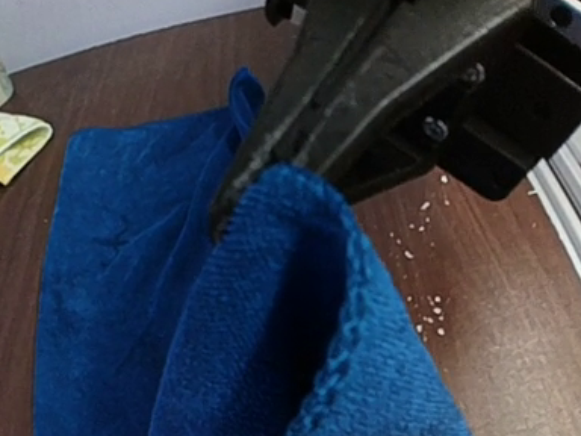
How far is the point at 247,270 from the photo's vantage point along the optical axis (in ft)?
0.278

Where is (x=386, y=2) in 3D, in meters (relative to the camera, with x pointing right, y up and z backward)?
(0.019, 0.042, -0.093)

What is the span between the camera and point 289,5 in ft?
0.501

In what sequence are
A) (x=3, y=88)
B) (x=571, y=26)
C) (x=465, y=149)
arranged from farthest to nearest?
1. (x=3, y=88)
2. (x=465, y=149)
3. (x=571, y=26)

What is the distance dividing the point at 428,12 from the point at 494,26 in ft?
0.043

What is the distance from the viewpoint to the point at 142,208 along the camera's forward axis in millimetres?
404

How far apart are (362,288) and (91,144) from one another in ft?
1.508

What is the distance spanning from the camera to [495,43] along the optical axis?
0.092m

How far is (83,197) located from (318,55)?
38.6cm

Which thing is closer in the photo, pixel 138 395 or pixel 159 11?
pixel 138 395

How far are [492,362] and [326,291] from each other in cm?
23.1

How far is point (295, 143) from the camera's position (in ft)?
0.281

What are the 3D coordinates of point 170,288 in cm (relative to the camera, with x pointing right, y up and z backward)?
(-8.2, -4.8, -34.0)

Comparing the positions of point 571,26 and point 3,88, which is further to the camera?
point 3,88

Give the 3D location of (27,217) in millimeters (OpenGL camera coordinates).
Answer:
(-241, 3, -427)

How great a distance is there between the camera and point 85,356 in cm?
31.2

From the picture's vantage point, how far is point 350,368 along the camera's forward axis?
0.075m

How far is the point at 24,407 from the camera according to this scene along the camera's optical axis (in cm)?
29.4

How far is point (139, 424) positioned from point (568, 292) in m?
0.280

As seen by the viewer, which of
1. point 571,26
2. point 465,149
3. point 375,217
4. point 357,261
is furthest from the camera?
point 375,217

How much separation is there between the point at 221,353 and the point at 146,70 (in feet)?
1.811

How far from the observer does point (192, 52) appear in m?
0.591

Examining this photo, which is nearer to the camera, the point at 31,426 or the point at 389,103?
the point at 389,103
